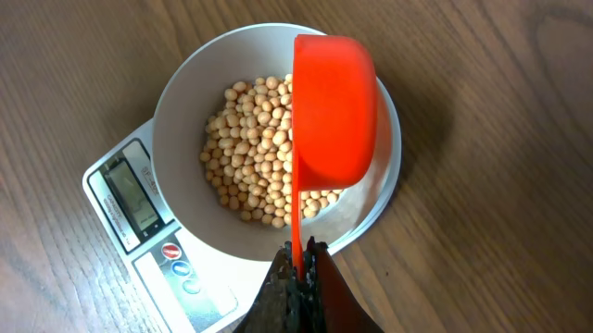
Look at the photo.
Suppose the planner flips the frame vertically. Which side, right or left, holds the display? Left.
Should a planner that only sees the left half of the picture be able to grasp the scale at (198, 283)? Yes.
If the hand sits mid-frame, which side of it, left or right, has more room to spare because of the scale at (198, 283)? Right.
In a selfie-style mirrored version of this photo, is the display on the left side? No.
